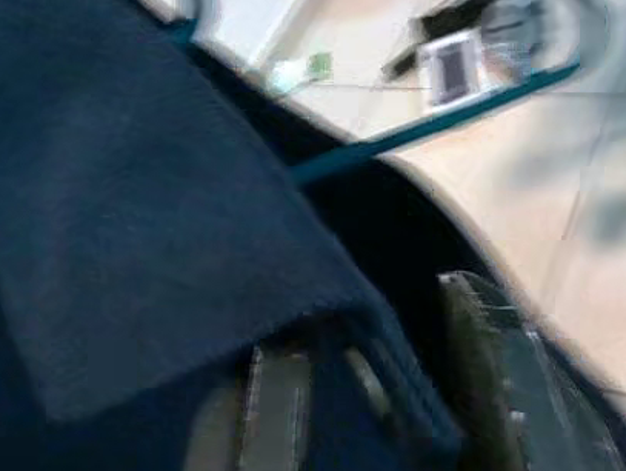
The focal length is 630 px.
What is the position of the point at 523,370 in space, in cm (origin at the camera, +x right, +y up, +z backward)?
(2.6, -1.6, -7.6)

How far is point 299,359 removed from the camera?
7.9cm

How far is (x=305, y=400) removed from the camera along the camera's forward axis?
0.07m

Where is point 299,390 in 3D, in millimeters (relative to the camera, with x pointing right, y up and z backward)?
(-2, -19, -76)

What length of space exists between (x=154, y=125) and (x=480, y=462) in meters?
0.07

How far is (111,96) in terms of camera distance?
98mm

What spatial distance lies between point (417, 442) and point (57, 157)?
68 mm

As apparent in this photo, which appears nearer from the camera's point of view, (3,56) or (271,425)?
(271,425)

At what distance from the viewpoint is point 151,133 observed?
9.5 centimetres

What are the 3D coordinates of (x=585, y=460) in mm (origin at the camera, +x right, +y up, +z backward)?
(29, -24, -66)

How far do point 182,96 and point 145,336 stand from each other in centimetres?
3.5

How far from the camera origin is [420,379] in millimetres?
80

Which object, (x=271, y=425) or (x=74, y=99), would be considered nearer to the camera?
(x=271, y=425)

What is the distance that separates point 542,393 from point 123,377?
0.185 feet

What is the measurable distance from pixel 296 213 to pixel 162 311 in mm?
24

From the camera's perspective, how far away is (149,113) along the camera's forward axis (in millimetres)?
95

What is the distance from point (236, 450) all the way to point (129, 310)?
3.0 cm

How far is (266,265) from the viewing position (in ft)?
0.28

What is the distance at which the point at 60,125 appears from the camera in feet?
0.33

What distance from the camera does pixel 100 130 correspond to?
3.84 inches
